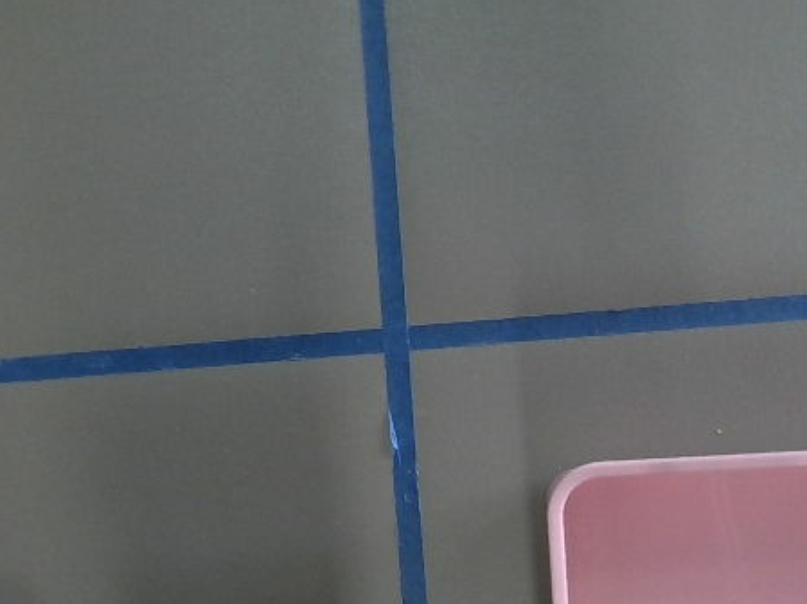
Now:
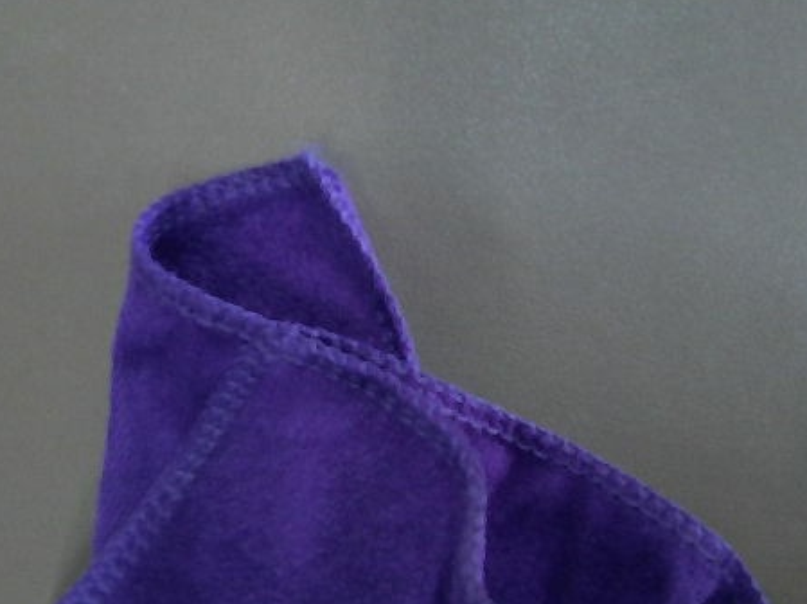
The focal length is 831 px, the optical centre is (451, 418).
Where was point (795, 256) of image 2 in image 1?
[179, 548]
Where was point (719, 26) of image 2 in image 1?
[103, 454]
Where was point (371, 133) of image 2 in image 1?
out of view
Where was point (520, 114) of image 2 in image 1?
[25, 530]
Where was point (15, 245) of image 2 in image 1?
out of view
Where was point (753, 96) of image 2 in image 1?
[131, 481]
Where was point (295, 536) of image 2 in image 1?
out of view
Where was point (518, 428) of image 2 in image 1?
out of view
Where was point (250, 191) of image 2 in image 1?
out of view
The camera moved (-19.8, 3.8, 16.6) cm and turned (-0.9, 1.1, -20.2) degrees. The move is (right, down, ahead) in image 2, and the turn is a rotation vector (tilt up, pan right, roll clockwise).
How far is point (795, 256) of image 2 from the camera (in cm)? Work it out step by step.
Same point in image 1: (179, 548)
Lens distortion: small
Without the rotation = (179, 548) rotated by (0.9, -1.1, 20.2) degrees = (136, 431)
Parallax in x = 136 - 795 = -659 px
Pixels from centre = 136 - 451 = -315 px
Depth = (focal length · move right - pixels from centre · move ahead) / parallax = (831 · (-19.8) - (-315) · 16.6) / (-659) = (-16453.8 - (-5229)) / (-659) = -11224.8 / (-659) = 17.0 cm
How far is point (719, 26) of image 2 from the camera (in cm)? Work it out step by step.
Same point in image 1: (103, 454)
Lens distortion: small
Without the rotation = (103, 454) rotated by (0.9, -1.1, 20.2) degrees = (96, 315)
Parallax in x = 96 - 719 = -623 px
Pixels from centre = 96 - 451 = -355 px
Depth = (focal length · move right - pixels from centre · move ahead) / parallax = (831 · (-19.8) - (-355) · 16.6) / (-623) = (-16453.8 - (-5893)) / (-623) = -10560.8 / (-623) = 17.0 cm
